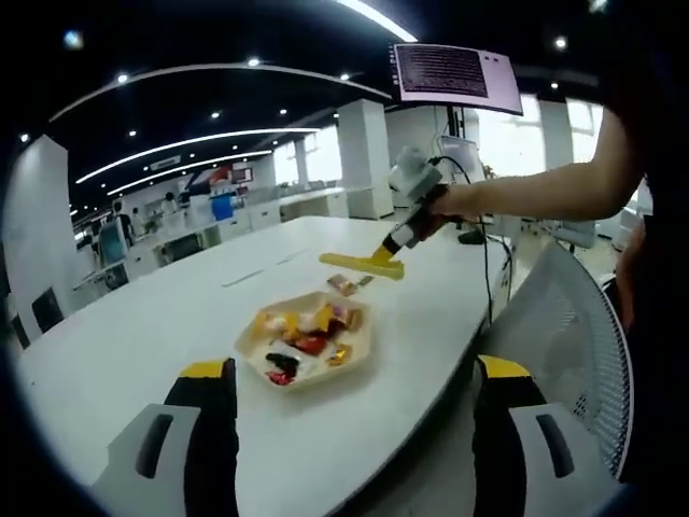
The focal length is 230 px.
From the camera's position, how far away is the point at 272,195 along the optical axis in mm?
3970

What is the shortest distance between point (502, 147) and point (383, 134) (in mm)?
2346

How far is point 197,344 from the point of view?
0.332m

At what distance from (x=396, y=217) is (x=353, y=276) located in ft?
13.436

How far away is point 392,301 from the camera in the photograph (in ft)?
1.391

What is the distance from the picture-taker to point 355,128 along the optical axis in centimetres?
387.4

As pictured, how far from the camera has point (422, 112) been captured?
3.927 m

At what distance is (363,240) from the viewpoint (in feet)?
2.617

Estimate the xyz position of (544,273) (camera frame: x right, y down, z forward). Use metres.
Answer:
(0.254, 0.015, 0.223)

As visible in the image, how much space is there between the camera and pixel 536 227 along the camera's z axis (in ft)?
10.174

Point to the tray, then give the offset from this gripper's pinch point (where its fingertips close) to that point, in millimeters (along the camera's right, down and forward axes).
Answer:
[304, 344], offset (-68, 68, 182)

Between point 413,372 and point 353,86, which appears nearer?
point 413,372

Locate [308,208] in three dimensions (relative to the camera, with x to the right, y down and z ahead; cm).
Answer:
(-68.0, -80.1, 332.0)

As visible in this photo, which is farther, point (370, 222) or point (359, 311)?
point (370, 222)

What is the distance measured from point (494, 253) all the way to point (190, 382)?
27.33 inches

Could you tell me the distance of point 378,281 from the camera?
0.505 meters

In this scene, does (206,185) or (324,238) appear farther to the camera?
(206,185)

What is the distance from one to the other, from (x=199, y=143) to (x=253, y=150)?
5.107ft

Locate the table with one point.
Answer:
[129, 345]
